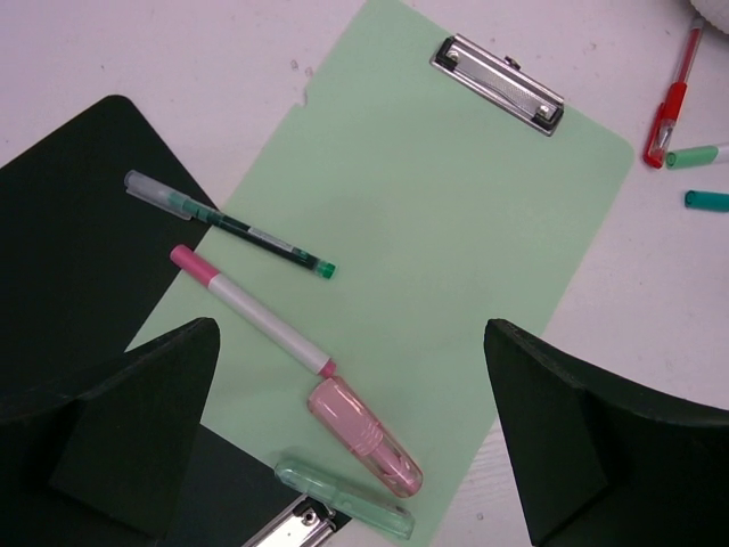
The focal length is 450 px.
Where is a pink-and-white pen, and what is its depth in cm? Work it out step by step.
Location: (259, 316)
Edge pixels: (173, 249), (333, 373)
Span in the image = sqrt((333 - 173)^2 + (373 - 249)^2) = 202 px
Actual span ≈ 12.4 cm
Depth = focal length * actual span / span in the image = 450 * 12.4 / 202 = 27.6 cm
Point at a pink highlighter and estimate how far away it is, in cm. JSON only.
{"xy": [335, 405], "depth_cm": 26.2}
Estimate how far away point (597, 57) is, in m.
0.32
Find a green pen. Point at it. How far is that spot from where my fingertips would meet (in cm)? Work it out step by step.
Where the fingertips would meet: pixel (350, 328), depth ≈ 14.9 cm
Green pen: pixel (337, 495), depth ≈ 24.7 cm
Ahead = object depth - fingertip depth = 24.7 - 14.9 = 9.8 cm
Right of the fingertips ≈ -1.1 cm
Down from the fingertips ≈ 10.4 cm
Distance = sqrt(ahead^2 + right^2 + down^2) = sqrt(9.8^2 + (-1.1)^2 + 10.4^2) = 14.3 cm
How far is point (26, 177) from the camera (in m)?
0.28
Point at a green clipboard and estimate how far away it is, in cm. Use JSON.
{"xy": [457, 217], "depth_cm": 29.6}
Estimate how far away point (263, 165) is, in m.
0.29
